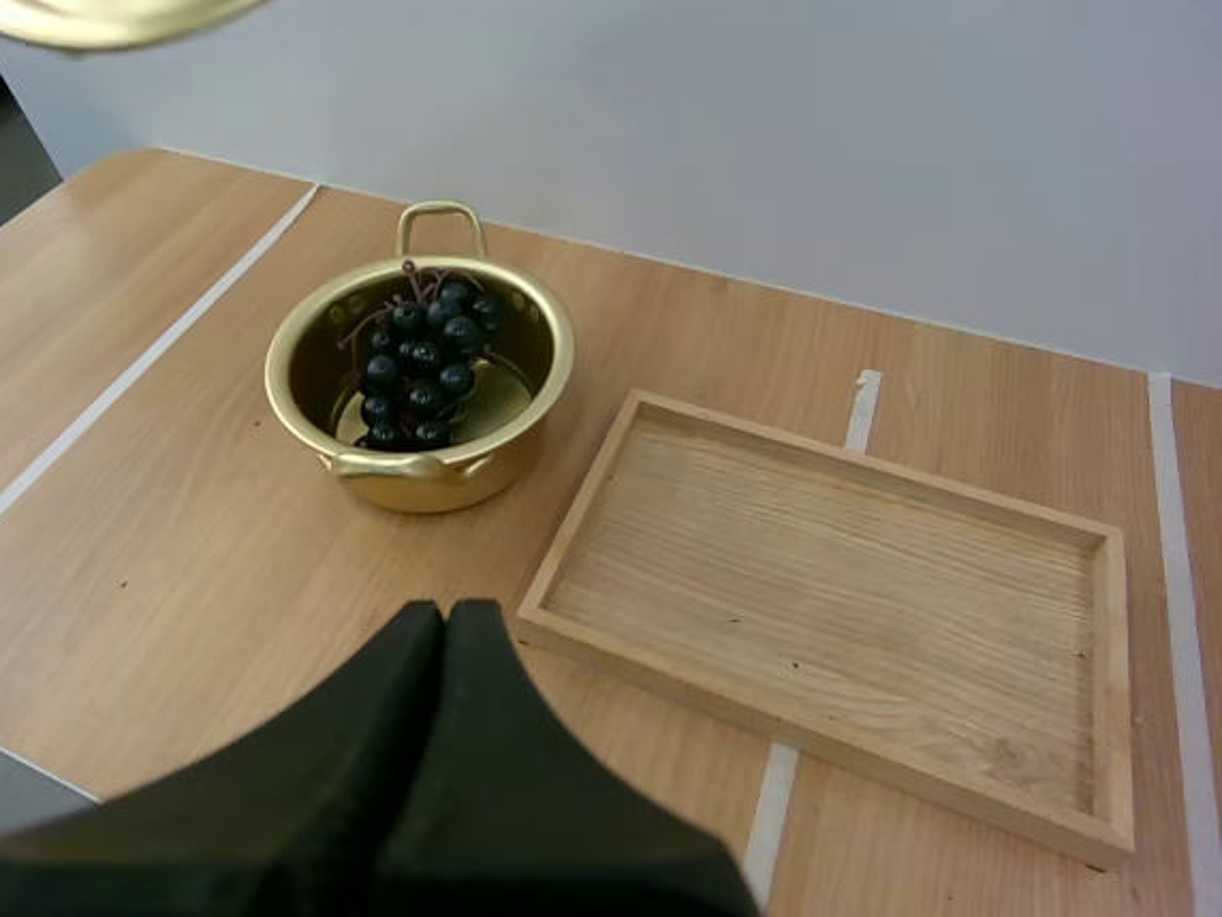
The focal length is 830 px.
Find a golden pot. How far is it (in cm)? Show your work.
Location: (526, 370)
Opposite edges: (339, 278), (525, 469)
Span in the image = sqrt((525 - 339)**2 + (469 - 278)**2) = 267 px
Real span ~ 16.0 cm
Distance from the camera = focal length * real span / span in the image = 830 * 16.0 / 267 = 49.7 cm
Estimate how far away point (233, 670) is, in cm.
40.3
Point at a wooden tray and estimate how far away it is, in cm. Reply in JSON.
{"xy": [919, 629], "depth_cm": 39.5}
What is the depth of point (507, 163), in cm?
59.6
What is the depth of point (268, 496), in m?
0.474
